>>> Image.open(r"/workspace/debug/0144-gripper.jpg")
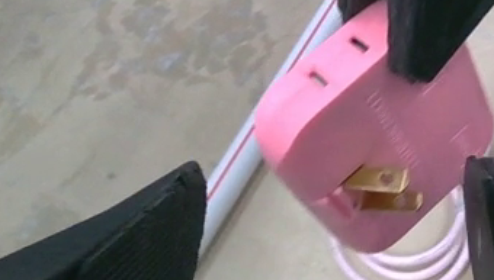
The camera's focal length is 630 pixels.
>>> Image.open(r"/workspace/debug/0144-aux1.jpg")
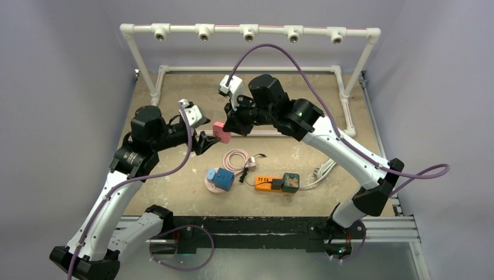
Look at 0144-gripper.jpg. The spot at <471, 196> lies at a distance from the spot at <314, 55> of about forty-seven millimetres.
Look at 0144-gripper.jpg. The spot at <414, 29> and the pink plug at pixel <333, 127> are thirty millimetres apart.
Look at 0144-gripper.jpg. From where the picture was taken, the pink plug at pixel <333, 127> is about one hundred forty-one millimetres away.
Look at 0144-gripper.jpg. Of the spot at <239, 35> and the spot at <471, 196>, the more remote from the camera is the spot at <239, 35>.
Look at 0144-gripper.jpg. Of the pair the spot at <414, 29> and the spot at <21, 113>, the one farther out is the spot at <21, 113>.
